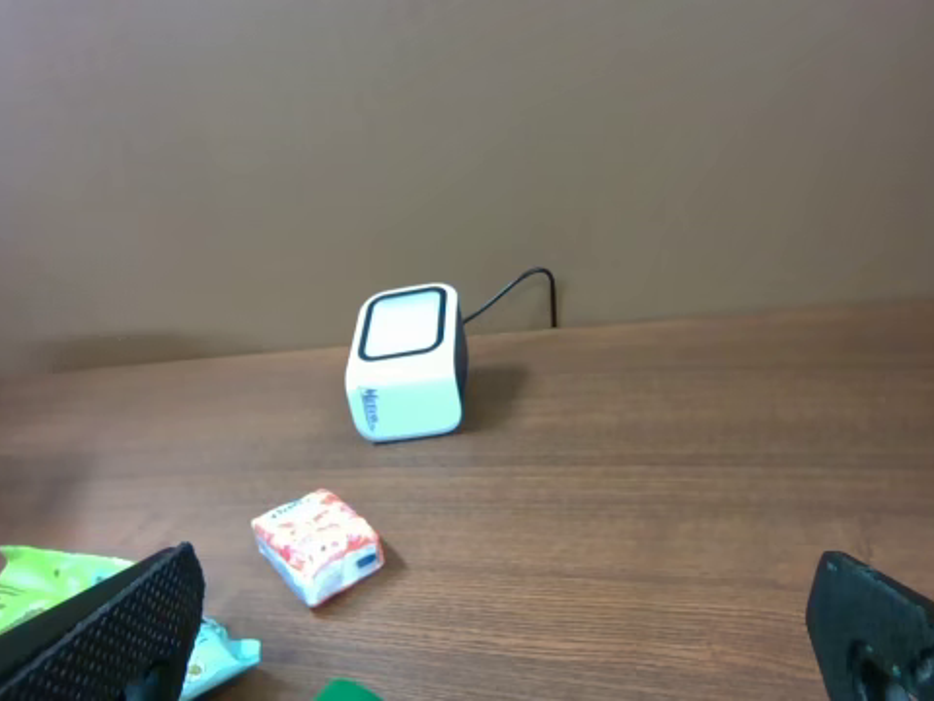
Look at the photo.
How much left-right adjustment before the fingers are lined up with the green snack bag at (224, 655)? Give it in centimetres.
=> left 13.8 cm
What side-to-side motion aligns the claw with the green packet at (47, 575)? Give it in centimetres.
=> left 28.3 cm
Along the approach axis only, how far from the fingertips to the green packet at (47, 575)? Give it in centimetres.
=> roughly 21.8 cm
How far ahead along the tool axis is the green snack bag at (224, 655) from the TCP? Give it in centimetres.
=> roughly 14.4 cm
Which way in the onboard image, up or down, gets the tool pointing at the green snack bag at (224, 655)?
=> down
